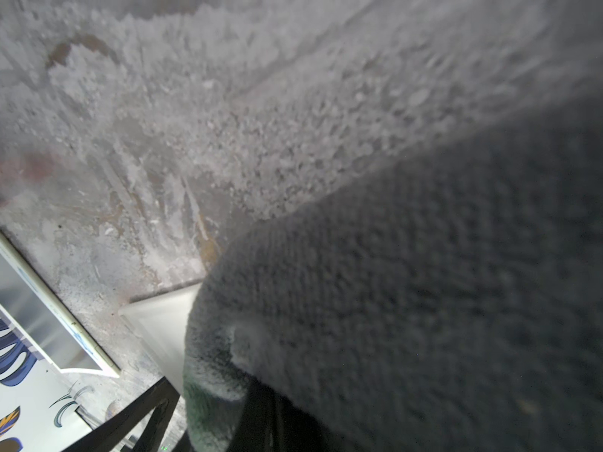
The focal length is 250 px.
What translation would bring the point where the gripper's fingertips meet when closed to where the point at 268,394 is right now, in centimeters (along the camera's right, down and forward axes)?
(-0.1, -0.5, -2.3)

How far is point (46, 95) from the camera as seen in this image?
83 mm

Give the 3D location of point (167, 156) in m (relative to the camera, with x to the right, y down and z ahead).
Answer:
(-0.043, -0.021, 0.077)

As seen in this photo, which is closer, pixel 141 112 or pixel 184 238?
pixel 141 112

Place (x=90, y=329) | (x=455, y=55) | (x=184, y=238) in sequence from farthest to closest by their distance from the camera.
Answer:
(x=90, y=329) → (x=184, y=238) → (x=455, y=55)

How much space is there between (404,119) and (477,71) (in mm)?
12

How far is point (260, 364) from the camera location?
0.242ft

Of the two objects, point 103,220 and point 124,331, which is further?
point 124,331

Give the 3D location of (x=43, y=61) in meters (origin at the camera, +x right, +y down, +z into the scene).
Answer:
(-0.087, -0.052, 0.077)

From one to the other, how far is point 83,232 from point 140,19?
10.8 centimetres

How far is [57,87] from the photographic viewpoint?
0.080 meters

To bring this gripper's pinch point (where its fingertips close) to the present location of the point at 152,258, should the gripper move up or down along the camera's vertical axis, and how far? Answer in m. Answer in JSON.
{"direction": "up", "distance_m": 0.036}

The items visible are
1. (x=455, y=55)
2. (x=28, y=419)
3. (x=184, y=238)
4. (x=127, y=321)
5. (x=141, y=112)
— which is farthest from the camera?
(x=28, y=419)

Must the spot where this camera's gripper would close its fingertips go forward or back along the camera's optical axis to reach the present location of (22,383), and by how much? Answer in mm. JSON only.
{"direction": "forward", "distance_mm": 368}

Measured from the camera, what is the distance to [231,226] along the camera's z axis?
0.265ft

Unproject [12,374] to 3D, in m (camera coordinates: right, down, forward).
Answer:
(-0.576, 0.276, 0.452)

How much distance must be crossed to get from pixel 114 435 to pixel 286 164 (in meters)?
0.164

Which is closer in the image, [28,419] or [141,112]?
[141,112]

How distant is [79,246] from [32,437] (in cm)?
67.0

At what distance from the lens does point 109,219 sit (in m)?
0.106

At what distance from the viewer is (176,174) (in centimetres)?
7.9

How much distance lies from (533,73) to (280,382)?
0.080 meters

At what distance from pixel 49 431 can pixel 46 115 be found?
74.4 cm

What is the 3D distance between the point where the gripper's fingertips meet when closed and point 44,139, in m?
0.130

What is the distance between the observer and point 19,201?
0.132 meters

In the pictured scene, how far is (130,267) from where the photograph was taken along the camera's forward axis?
11.9 cm

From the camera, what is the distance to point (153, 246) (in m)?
0.103
